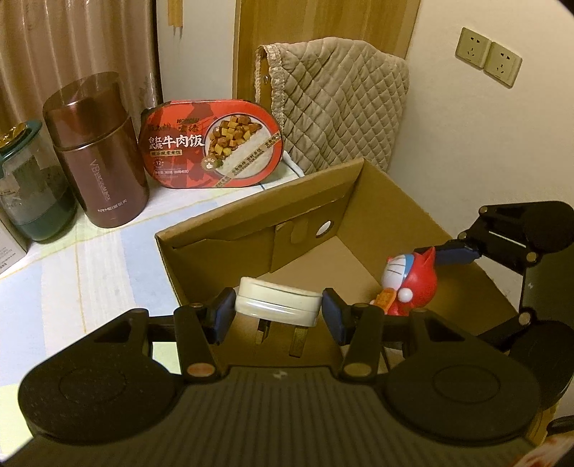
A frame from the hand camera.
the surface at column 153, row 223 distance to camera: 34.1 centimeters.
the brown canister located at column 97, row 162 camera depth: 25.7 centimeters.
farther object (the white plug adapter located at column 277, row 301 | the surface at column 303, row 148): The surface at column 303, row 148.
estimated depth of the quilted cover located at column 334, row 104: 47.6 centimeters.
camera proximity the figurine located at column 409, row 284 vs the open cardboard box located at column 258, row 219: The figurine.
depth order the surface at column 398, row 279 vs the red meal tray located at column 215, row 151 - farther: The red meal tray located at column 215, row 151.
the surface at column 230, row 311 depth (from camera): 13.0 centimeters.
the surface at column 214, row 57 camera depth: 44.5 centimeters.
